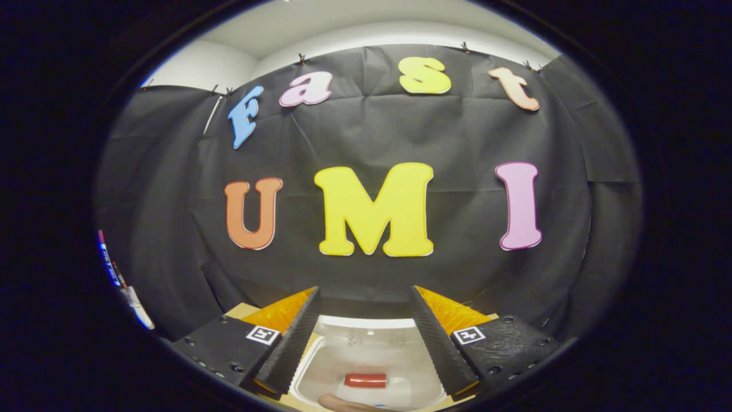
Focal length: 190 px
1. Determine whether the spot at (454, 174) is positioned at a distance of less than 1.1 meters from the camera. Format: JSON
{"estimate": true}
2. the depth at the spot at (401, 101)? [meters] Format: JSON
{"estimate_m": 0.495}
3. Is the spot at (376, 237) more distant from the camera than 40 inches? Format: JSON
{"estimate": false}
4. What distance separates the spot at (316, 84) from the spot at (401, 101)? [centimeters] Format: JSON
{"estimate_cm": 36.6}
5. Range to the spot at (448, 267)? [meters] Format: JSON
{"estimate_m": 0.485}
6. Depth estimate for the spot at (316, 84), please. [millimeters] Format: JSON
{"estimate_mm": 542}
